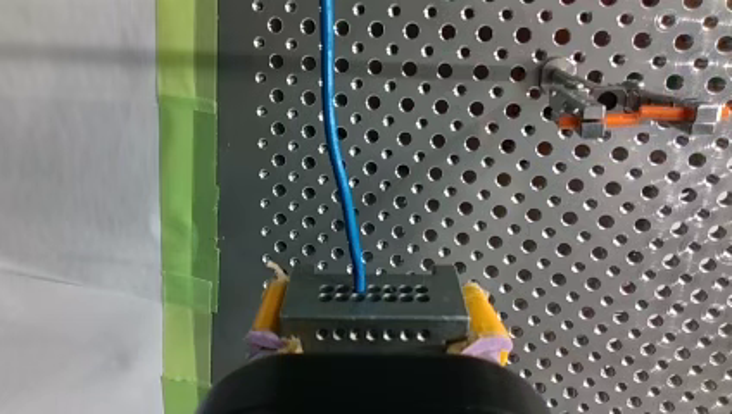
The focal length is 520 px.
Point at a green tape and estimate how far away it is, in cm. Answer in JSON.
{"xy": [185, 173], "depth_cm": 34.9}
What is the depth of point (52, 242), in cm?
40.1
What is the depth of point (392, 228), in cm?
33.3
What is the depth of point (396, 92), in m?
0.304
